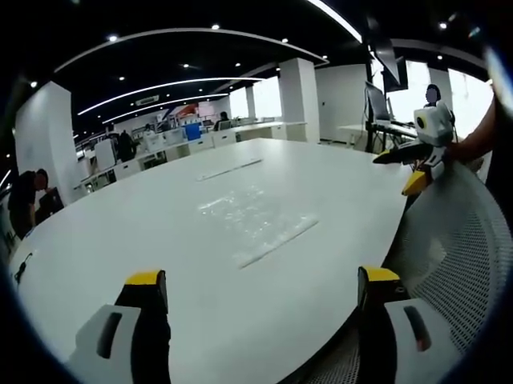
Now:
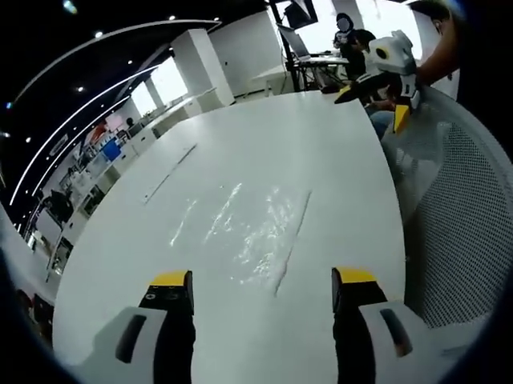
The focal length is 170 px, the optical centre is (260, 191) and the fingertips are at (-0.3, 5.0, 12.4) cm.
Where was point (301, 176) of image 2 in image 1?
[320, 209]
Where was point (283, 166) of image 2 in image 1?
[312, 198]
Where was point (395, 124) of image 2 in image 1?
[407, 186]
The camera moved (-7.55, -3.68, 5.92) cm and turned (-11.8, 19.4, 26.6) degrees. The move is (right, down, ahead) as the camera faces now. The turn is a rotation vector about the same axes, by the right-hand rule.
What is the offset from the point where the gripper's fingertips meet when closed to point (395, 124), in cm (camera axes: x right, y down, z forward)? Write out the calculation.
In image 1: (407, 186)
Lens distortion: too large to triangulate
Depth by eye ≈ 16.6 cm
Right of the camera ≈ 18.8 cm
Down from the camera ≈ -9.4 cm
Offset = (right, down, depth) - fingertips = (18.8, -9.4, 16.6) - (-0.3, 5.0, 12.4) = (19.1, -14.4, 4.2) cm
Is that point where the fingertips would close? no
